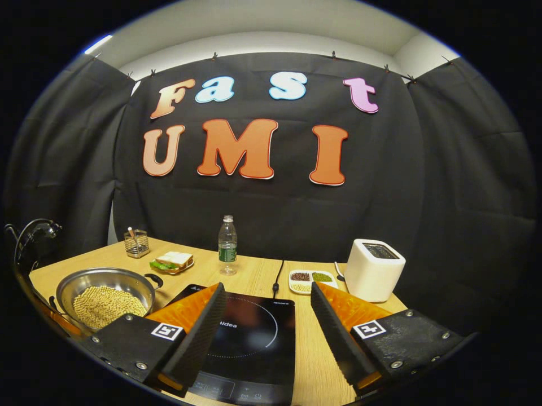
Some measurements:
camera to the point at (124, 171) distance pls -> around 84 cm
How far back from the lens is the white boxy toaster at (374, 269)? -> around 35 cm
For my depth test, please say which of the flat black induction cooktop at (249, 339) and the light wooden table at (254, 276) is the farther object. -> the light wooden table
